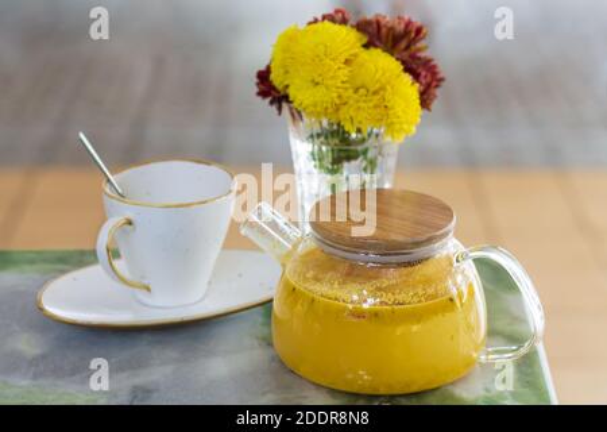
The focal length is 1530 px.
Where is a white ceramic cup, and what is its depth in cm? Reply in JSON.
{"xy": [166, 228], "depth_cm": 108.1}
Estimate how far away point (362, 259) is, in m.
0.997
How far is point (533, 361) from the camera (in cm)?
106.5
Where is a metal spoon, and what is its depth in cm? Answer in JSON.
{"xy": [100, 164], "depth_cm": 111.8}
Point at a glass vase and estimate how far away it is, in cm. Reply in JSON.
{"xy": [336, 159], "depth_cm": 123.4}
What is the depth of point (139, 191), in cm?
114.9
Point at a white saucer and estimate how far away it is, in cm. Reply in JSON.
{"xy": [127, 312], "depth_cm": 110.7}
